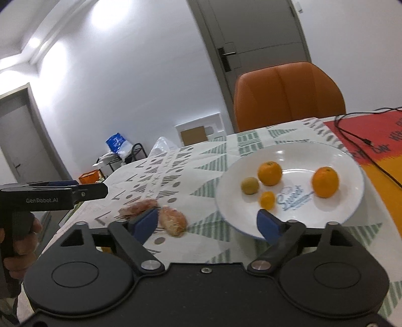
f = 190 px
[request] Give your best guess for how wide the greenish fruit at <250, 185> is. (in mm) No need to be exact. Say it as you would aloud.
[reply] twenty-eight millimetres
